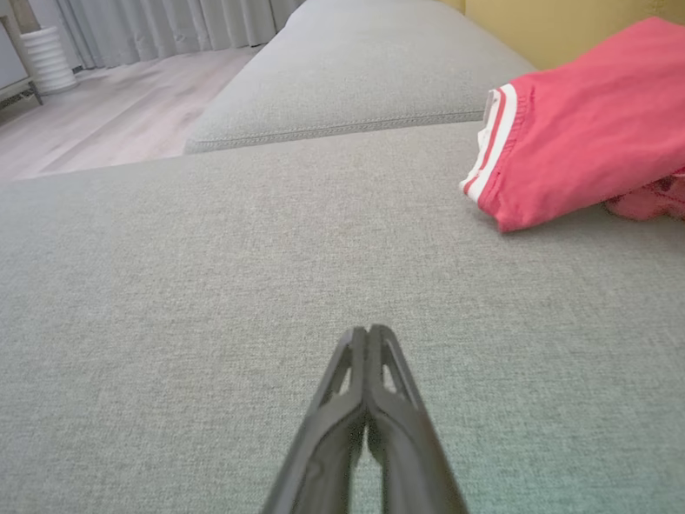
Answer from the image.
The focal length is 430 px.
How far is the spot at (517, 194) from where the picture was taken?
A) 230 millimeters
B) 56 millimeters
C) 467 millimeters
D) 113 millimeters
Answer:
A)
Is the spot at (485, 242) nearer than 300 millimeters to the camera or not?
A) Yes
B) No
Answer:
A)
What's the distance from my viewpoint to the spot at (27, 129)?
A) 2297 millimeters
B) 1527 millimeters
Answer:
A)
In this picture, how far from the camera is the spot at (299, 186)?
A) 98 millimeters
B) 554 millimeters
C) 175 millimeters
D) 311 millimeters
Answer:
D)
